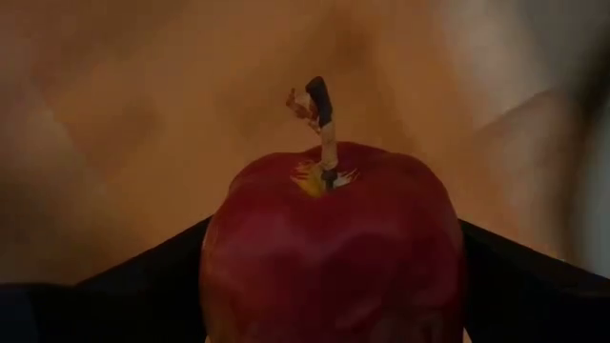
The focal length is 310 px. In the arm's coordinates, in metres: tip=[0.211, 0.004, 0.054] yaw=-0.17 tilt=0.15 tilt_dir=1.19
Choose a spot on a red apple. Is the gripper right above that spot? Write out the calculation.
Red apple: at (332, 250)
Going straight down, the gripper lands at: (335, 228)
Error right in the image ≈ -0.006 m
Error up in the image ≈ 0.013 m, ignoring height (the point only appears below the landing spot because of the viewpoint)
Image right, in the arm's axes = (cos(yaw), sin(yaw)) = (cos(-0.17), sin(-0.17)) = (0.986, -0.169)
Image up, in the arm's axes = (-sin(yaw), cos(yaw)) = (0.169, 0.986)
Move = error right × image right + error up × image up = -0.006 × (0.986, -0.169) + 0.013 × (0.169, 0.986) = (-0.004, 0.014) m
Target = tip + move = (0.211, 0.004) + (-0.004, 0.014) = (0.207, 0.018) m
Length of the move = √((-0.004)² + 0.014²) = 0.015 m
Lined up (within 0.02 m)? 0.015 < 0.02, so yes
